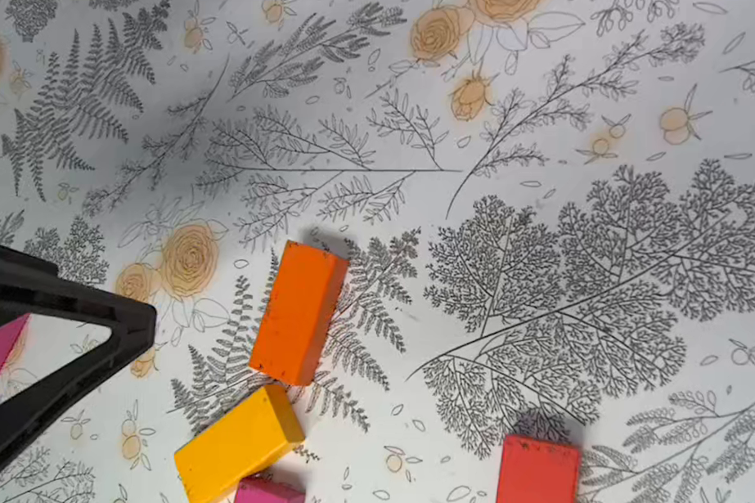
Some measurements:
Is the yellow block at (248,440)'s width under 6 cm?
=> yes
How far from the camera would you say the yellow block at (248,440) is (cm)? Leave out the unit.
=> 25.7
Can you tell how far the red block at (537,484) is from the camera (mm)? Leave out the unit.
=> 211
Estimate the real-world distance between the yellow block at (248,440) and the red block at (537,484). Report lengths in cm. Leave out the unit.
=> 13.5
